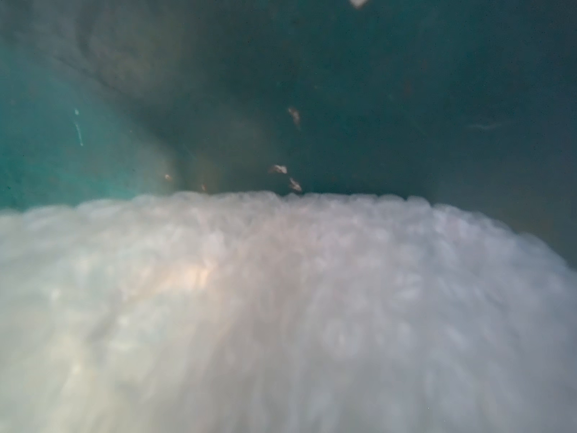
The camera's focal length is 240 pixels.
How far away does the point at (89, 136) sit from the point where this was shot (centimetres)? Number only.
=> 10.5
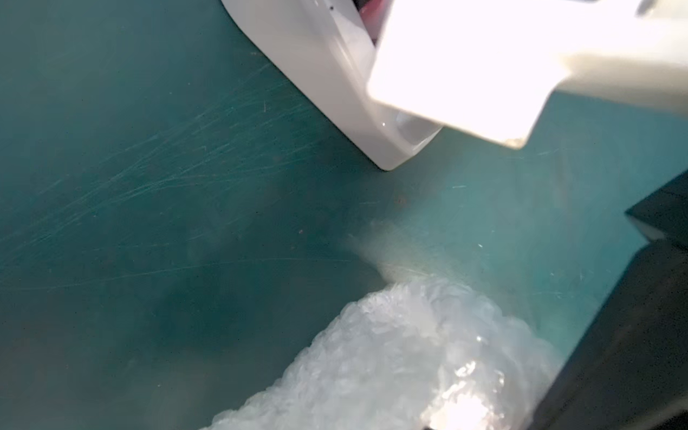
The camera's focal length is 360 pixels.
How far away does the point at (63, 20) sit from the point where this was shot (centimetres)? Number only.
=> 13.2
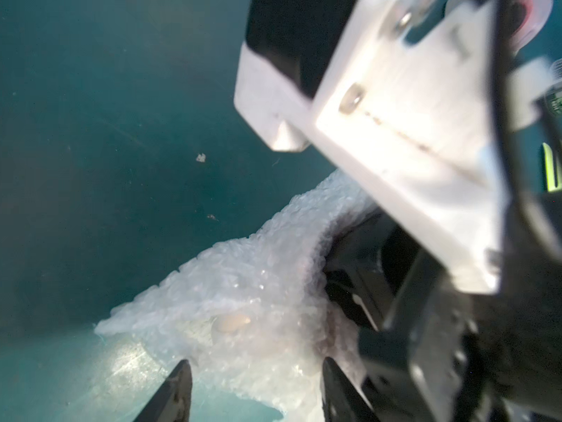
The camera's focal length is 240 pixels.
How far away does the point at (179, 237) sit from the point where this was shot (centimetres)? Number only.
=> 15.2
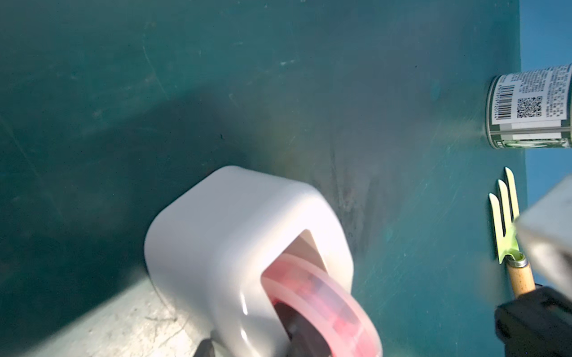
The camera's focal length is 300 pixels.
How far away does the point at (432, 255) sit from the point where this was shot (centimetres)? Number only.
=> 26.5
